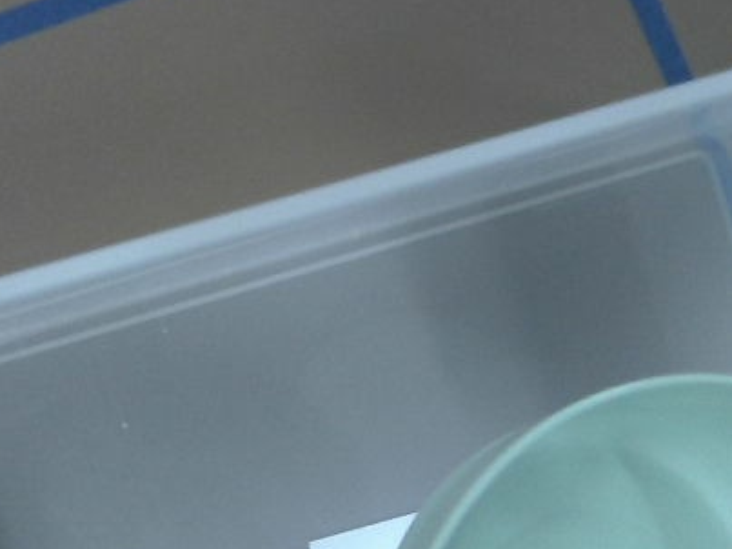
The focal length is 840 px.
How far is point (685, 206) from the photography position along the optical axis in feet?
0.954

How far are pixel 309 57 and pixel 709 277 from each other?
0.153 meters

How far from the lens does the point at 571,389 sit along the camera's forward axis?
0.284 metres

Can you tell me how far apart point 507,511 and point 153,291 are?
0.130 metres

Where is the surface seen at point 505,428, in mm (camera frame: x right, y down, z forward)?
(46, 50, 281)

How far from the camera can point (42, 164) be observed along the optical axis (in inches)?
10.29

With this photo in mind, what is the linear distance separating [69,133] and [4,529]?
125 millimetres

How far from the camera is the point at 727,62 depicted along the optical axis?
0.968 ft

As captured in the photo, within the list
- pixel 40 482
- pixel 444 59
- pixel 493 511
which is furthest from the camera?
pixel 444 59

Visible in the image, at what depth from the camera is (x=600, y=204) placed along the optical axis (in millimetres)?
287

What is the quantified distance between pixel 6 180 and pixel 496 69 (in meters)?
0.163

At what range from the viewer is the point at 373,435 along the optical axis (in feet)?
0.901

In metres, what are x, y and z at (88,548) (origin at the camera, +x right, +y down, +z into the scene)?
(-0.087, 0.085, 0.262)

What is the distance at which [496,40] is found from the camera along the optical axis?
283 millimetres

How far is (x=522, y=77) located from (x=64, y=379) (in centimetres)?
17.8

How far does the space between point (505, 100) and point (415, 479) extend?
0.128 m

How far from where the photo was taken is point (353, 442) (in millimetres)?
274

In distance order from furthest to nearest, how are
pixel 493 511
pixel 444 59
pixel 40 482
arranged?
pixel 444 59 → pixel 40 482 → pixel 493 511

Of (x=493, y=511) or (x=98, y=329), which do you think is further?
(x=98, y=329)

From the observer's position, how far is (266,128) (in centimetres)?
27.2

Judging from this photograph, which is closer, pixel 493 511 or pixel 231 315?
pixel 493 511

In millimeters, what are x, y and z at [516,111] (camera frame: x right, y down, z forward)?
(50, -54, 284)

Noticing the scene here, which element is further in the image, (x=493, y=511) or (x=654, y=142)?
(x=654, y=142)
